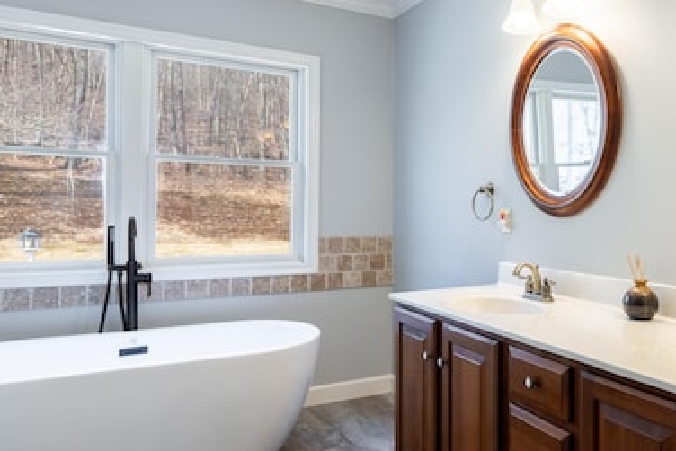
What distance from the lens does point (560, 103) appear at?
2.27 meters

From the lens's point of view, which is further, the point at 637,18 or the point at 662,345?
the point at 637,18

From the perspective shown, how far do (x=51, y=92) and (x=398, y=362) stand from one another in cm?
237

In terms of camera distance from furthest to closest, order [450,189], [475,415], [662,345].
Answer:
[450,189] → [475,415] → [662,345]

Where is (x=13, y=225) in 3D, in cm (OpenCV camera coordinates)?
(-169, 0, 304)

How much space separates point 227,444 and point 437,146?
1973mm

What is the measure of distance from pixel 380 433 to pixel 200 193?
1.80 metres

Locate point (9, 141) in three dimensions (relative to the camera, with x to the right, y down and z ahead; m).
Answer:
(-1.71, -0.44, 3.04)

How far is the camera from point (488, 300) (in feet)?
7.60

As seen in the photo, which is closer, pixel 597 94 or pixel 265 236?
pixel 597 94

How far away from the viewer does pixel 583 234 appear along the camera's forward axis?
214cm

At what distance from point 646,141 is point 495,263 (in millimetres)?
1004

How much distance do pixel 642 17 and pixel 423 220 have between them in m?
1.73

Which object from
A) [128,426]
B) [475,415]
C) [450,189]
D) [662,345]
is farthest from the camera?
[450,189]

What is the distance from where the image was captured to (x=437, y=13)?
10.5 ft

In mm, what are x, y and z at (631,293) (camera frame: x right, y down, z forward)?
(1041, 241, 1771)

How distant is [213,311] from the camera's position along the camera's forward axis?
3318 mm

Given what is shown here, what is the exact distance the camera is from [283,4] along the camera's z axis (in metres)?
3.46

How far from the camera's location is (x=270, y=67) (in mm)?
3516

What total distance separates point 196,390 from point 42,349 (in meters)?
0.99

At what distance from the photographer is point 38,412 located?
212cm

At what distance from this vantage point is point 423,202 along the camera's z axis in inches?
131

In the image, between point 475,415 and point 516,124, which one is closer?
point 475,415
